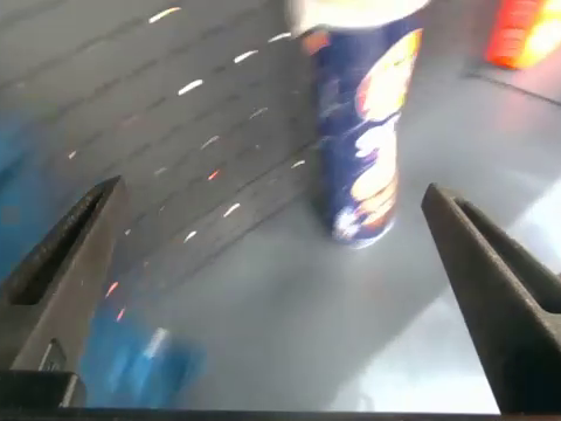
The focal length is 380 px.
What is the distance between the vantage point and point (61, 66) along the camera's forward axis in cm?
19.4

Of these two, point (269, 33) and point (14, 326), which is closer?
point (14, 326)

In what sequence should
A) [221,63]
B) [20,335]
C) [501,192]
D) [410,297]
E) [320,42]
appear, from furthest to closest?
[501,192] → [410,297] → [221,63] → [320,42] → [20,335]

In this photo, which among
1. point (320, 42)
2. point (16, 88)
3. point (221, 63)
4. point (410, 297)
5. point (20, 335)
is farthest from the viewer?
point (410, 297)

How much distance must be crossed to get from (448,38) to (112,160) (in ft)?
1.38

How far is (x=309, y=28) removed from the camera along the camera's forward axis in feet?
0.72

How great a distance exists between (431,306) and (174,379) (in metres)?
0.21

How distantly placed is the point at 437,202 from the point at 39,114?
0.20 metres

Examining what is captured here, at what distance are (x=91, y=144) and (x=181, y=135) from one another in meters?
0.07

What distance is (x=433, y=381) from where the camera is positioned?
10.68 inches

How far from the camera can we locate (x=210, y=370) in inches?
11.30

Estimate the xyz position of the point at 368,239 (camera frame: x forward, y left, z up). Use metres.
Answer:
(0.344, -0.077, -0.026)

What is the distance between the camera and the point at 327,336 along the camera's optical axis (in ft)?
0.98

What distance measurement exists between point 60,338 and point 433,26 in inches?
19.25

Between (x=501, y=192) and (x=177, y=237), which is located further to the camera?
(x=501, y=192)

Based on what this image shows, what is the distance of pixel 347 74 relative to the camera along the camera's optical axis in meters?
0.23

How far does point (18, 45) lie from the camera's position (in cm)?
17.5

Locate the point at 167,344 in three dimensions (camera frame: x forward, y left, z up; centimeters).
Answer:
(29.6, 9.1, -10.8)

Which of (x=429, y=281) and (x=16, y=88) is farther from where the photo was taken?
(x=429, y=281)

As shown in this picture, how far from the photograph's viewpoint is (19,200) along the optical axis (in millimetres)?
128

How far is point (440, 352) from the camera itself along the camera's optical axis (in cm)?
28.4

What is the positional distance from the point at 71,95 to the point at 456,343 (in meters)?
0.30

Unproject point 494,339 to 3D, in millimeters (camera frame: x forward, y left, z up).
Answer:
(91, -49, -30)
